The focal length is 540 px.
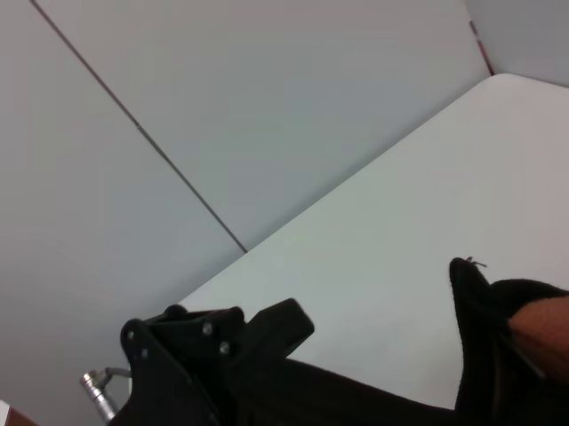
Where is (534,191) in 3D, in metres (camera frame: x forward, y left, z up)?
(0.498, -0.224, 0.021)

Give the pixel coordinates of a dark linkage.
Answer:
(210,342)

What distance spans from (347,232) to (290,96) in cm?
17.5

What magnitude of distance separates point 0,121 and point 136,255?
8.27 inches

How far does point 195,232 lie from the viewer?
0.673m

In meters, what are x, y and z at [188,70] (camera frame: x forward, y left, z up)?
(0.591, 0.111, 0.157)

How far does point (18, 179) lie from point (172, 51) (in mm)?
216

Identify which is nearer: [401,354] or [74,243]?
[401,354]

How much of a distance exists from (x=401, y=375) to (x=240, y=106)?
353 mm

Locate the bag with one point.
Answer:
[499, 337]

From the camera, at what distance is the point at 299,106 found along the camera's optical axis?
2.120 ft

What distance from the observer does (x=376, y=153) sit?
2.316 feet

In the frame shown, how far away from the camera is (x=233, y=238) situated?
69.4cm

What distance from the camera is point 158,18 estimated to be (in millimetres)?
560

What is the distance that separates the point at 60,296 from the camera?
65.5 cm

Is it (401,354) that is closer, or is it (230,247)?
(401,354)

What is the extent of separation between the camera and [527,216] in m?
0.479

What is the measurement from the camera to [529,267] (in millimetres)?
437

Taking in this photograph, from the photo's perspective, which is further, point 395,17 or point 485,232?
point 395,17
